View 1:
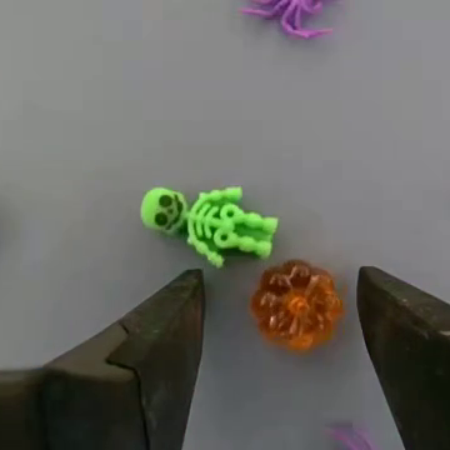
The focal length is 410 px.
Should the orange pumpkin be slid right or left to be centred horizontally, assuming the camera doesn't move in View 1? left
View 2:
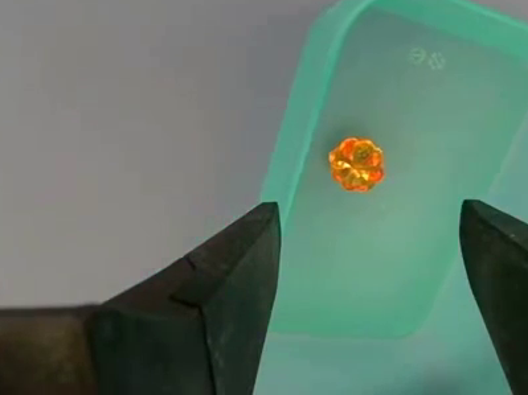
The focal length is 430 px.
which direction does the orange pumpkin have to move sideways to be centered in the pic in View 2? left
